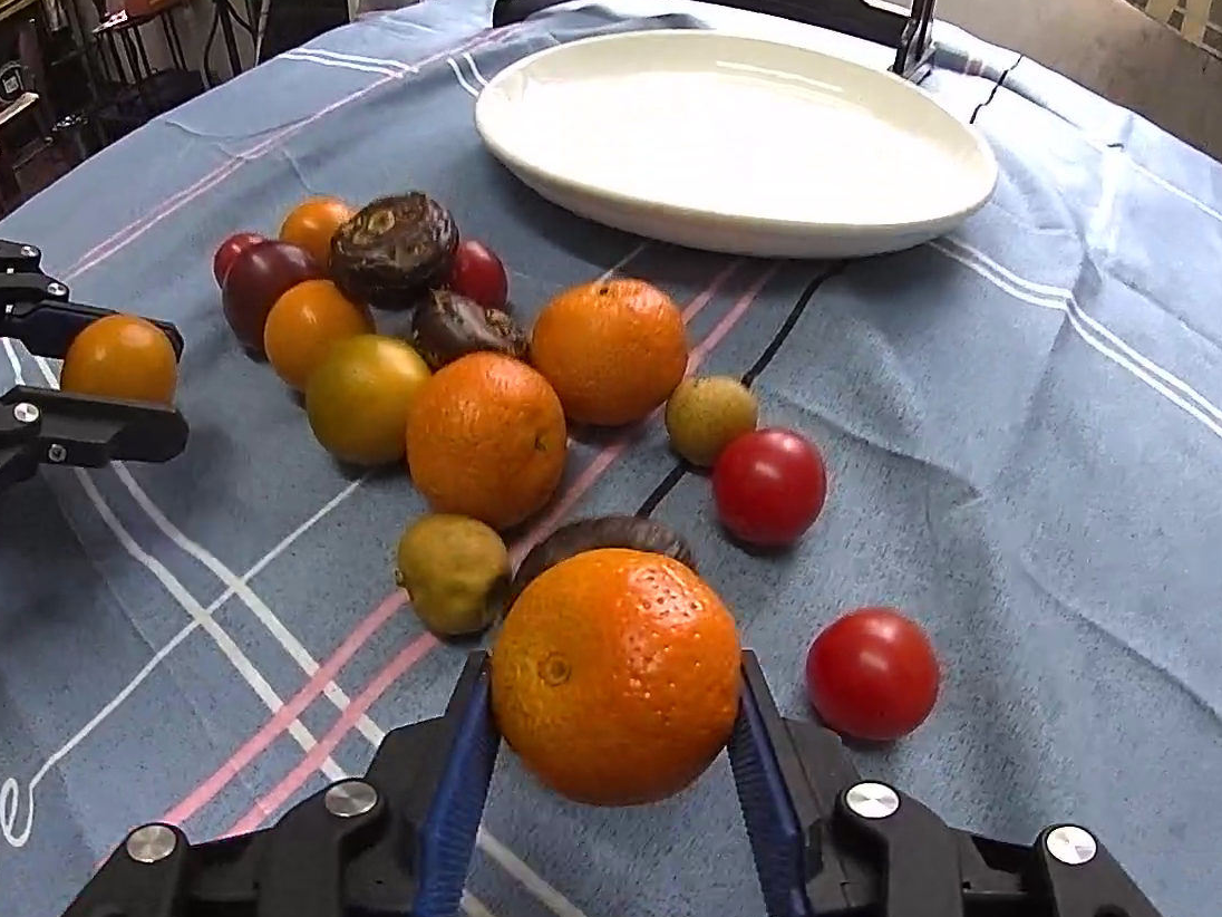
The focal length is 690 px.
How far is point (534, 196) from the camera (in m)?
0.292
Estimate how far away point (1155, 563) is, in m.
0.174
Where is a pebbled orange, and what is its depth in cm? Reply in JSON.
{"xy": [617, 675], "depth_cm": 9.5}
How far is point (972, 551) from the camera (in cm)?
16.7
